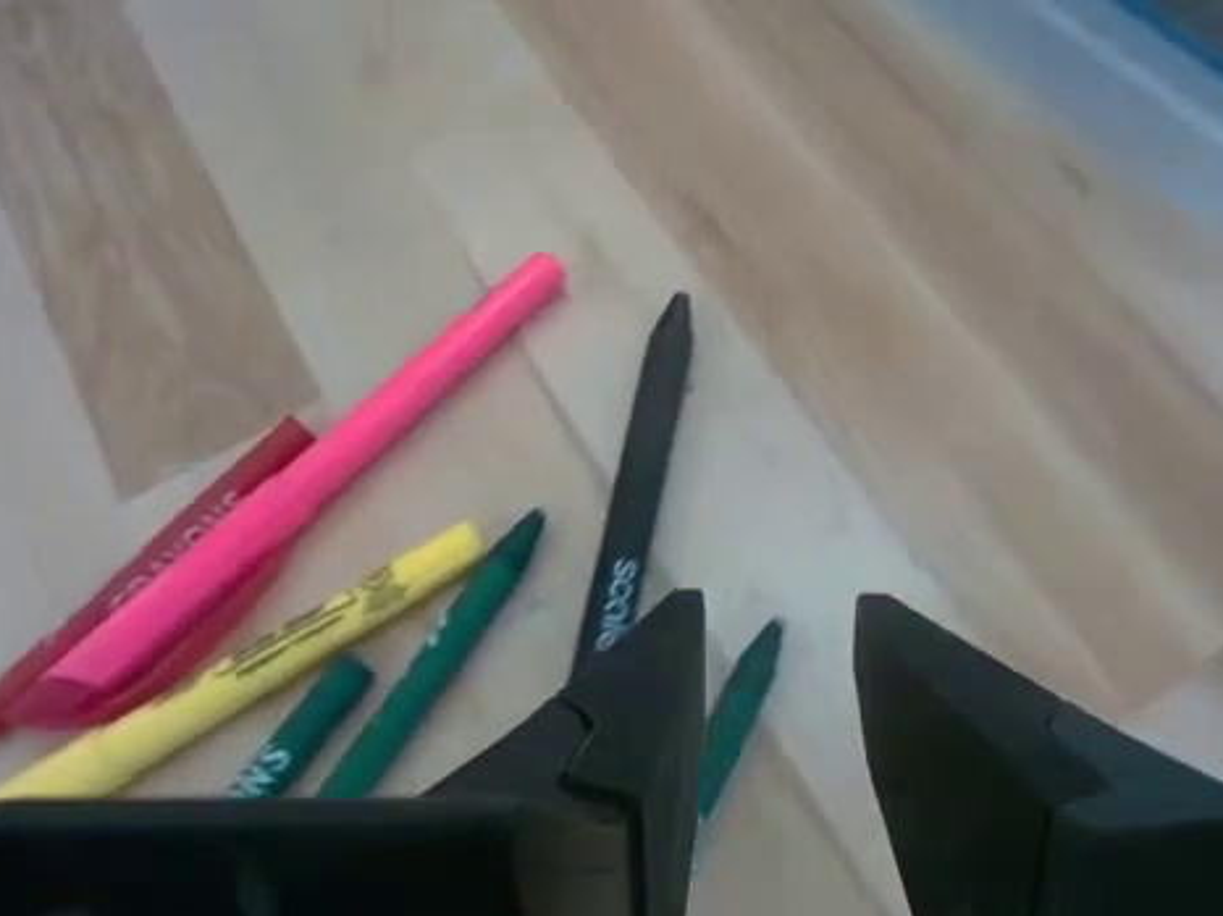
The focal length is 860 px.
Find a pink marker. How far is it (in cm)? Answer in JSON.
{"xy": [321, 473], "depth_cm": 17.0}
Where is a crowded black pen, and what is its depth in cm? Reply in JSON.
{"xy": [636, 473], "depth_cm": 17.2}
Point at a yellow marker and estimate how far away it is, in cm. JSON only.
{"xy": [240, 675], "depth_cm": 15.6}
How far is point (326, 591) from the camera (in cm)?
17.0
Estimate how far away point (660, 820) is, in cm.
6.7
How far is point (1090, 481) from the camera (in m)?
0.179
